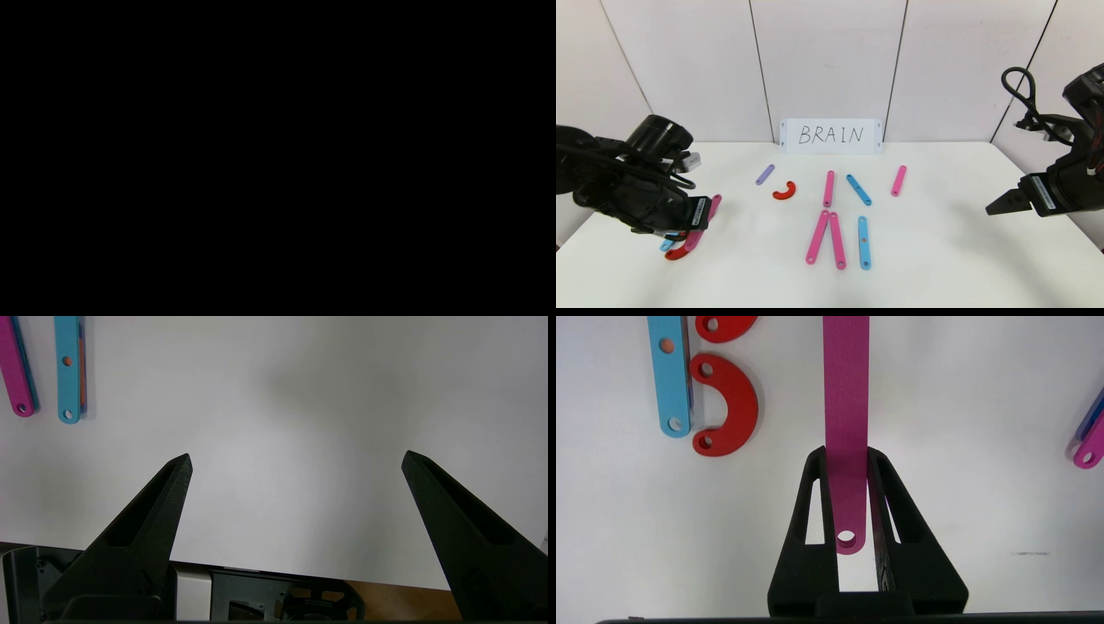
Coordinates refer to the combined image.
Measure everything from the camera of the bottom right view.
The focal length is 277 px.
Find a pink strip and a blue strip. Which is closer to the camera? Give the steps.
Pink strip: at (846, 402), depth: about 11.3 cm
Blue strip: at (668, 376), depth: about 18.0 cm
Depths: 11.3 < 18.0
Closer: pink strip
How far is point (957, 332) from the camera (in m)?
0.19
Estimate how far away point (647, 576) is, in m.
0.25
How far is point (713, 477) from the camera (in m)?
0.22
